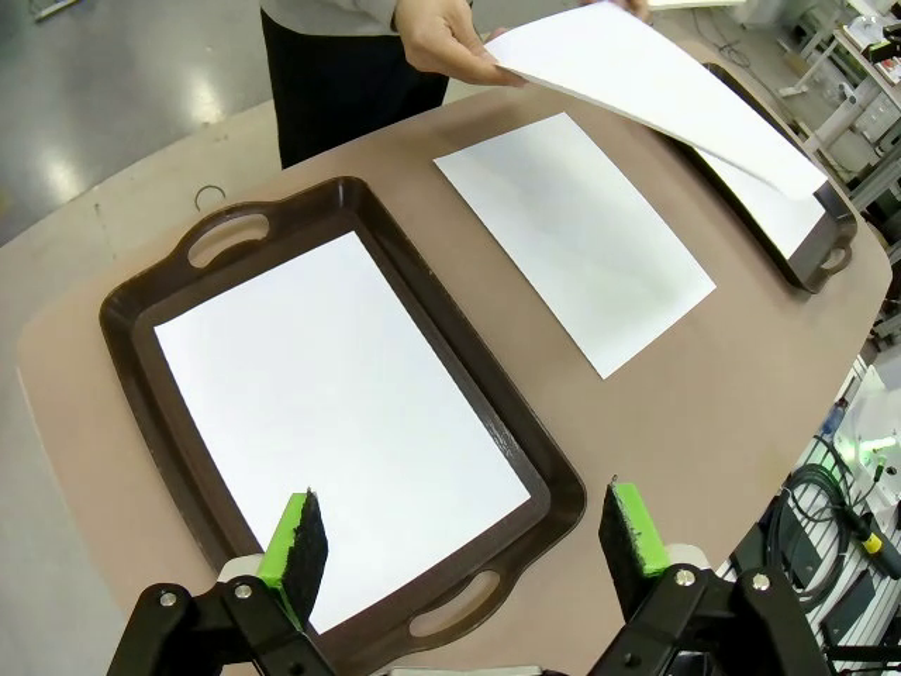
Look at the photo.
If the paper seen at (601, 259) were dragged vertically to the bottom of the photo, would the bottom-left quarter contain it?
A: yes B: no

B

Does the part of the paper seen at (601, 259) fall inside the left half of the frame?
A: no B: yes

A

